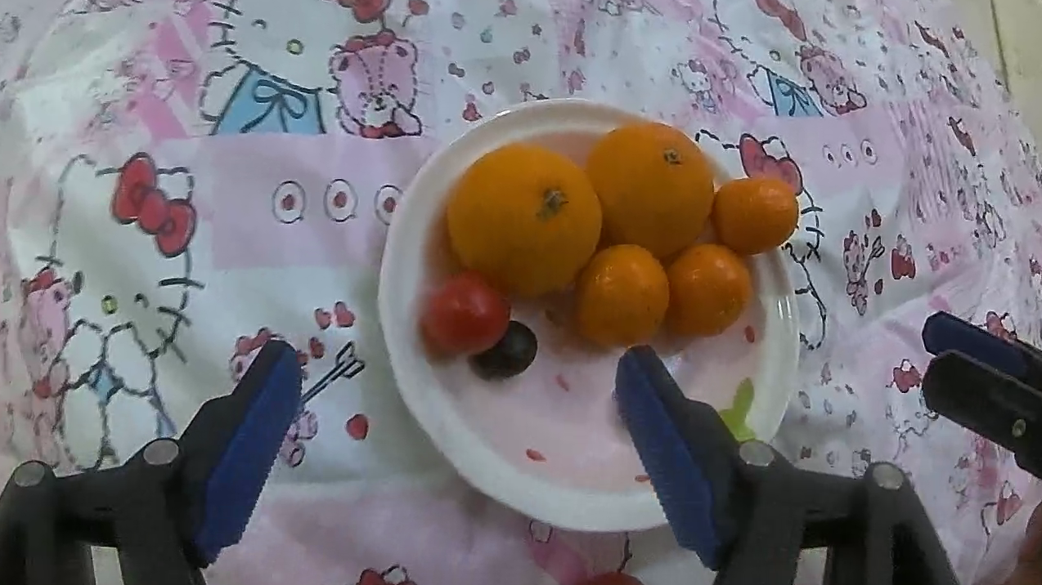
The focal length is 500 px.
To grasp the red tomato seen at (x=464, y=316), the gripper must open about 3.2 cm.
